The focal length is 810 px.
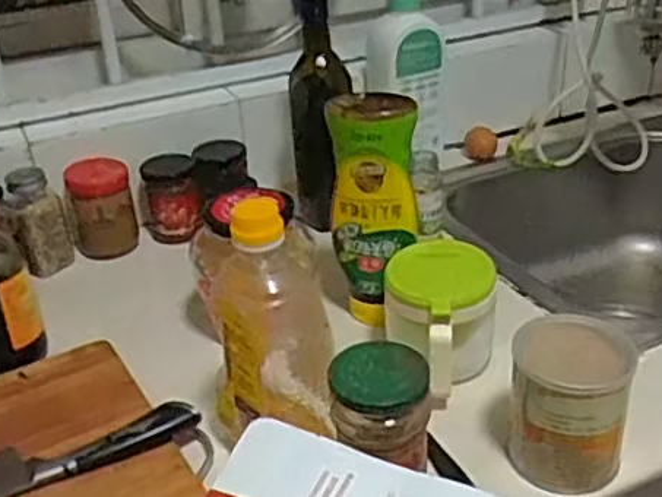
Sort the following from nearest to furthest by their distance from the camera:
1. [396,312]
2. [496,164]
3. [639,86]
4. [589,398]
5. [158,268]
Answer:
[589,398] < [396,312] < [158,268] < [496,164] < [639,86]

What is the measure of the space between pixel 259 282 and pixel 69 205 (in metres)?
0.432

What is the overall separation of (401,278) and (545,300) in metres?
0.204

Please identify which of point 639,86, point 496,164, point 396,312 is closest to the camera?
point 396,312

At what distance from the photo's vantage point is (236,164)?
96.7cm

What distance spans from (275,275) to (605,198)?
0.745 metres

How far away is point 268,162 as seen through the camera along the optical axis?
3.404 ft

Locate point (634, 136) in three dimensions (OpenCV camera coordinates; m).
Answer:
(0.430, -0.158, 1.152)

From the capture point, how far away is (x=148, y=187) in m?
0.944

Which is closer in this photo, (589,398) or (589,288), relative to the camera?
(589,398)

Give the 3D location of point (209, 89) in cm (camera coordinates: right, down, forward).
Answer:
(-15.4, -20.2, 103.4)

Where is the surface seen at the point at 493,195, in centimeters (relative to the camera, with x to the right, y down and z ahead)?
(22.9, -7.5, 114.7)

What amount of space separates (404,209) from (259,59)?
15.72 inches

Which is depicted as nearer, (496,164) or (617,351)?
(617,351)

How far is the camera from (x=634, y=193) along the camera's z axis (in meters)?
1.163

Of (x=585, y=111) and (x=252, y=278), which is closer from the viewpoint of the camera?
(x=252, y=278)

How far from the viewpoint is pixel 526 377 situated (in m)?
0.566

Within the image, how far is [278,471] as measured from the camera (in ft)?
1.367

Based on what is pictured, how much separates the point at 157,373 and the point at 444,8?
648 millimetres

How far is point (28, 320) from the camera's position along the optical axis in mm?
747

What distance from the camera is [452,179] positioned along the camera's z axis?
1.079 meters

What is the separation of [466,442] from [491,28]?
0.715 meters

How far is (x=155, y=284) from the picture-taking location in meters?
0.966
